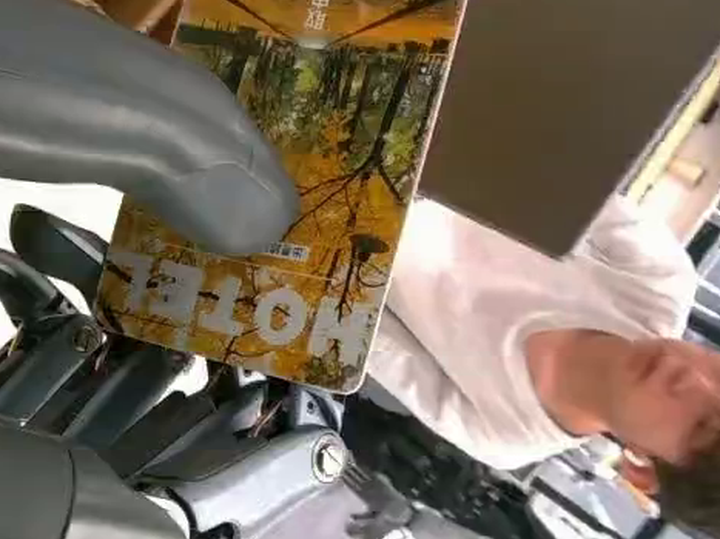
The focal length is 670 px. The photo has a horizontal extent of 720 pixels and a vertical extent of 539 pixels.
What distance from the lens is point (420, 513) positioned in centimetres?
191.0

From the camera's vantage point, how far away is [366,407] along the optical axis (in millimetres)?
2265

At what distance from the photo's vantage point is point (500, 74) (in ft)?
1.202

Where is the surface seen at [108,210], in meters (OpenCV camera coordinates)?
(-0.157, -0.037, 0.402)

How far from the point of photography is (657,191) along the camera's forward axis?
9.544ft

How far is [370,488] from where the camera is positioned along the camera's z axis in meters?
2.013

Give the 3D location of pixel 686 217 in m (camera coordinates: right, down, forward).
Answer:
(1.308, -0.204, 2.867)

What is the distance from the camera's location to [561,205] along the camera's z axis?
0.320 m

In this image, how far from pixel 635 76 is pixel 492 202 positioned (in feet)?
0.279

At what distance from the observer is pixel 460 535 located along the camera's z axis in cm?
183.2

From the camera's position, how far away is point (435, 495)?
6.562 feet

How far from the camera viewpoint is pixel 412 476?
6.733ft

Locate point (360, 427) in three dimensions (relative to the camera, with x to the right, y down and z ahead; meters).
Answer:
(-0.005, 0.523, 2.195)

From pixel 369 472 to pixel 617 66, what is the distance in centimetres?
188.0
